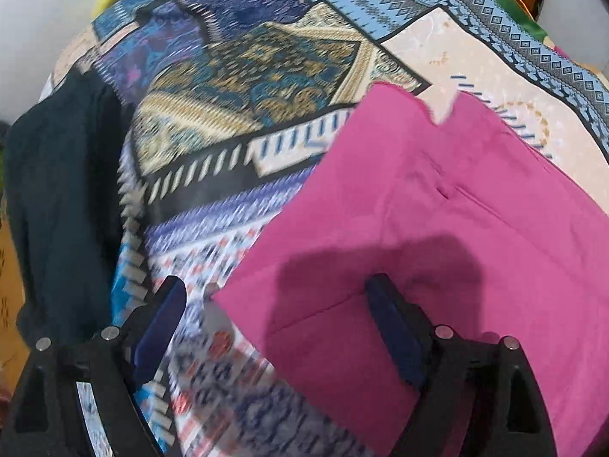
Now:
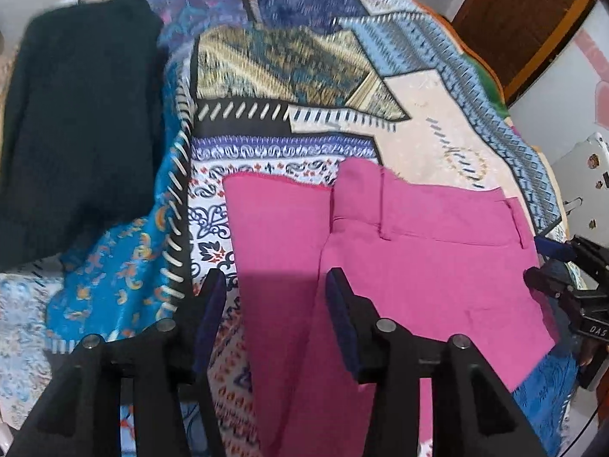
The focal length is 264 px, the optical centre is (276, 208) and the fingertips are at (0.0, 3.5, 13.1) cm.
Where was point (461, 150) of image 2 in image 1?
[509, 107]
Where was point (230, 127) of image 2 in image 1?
[184, 201]
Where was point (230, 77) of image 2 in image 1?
[175, 134]
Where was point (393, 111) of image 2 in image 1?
[405, 82]
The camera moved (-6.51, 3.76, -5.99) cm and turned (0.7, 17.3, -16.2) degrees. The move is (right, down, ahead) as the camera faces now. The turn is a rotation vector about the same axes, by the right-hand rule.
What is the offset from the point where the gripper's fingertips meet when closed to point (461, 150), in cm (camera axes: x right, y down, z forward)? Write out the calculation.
Same point in image 1: (509, 107)
Lens distortion: too large to triangulate
Depth ~ 24.3 cm
Right of the camera ~ 21.4 cm
Down from the camera ~ -6.7 cm
Offset = (right, down, depth) - fingertips = (21.4, -6.7, 24.3) - (0.0, 3.5, 13.1) = (21.4, -10.2, 11.2) cm
Is that point where the fingertips would close? no
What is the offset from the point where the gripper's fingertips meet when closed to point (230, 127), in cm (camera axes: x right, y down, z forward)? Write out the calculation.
Same point in image 1: (184, 201)
Lens distortion: small
Without the rotation = (184, 201) rotated by (-0.7, -17.3, 16.2) degrees = (89, 161)
Shift in x = 89 - 230 = -141 px
Pixels from centre = 89 - 276 = -187 px
Depth = (focal length * move right - pixels from centre * move ahead) / shift = (264 * (-6.51) - (-187) * (-5.99)) / (-141) = (-1718.64 - 1120.13) / (-141) = -2838.77 / (-141) = 20.1 cm
Right of the camera ~ -3.7 cm
Down from the camera ~ -6.4 cm
Offset = (right, down, depth) - fingertips = (-3.7, -6.4, 20.1) - (0.0, 3.5, 13.1) = (-3.7, -9.9, 7.0) cm
Is that point where the fingertips would close? no
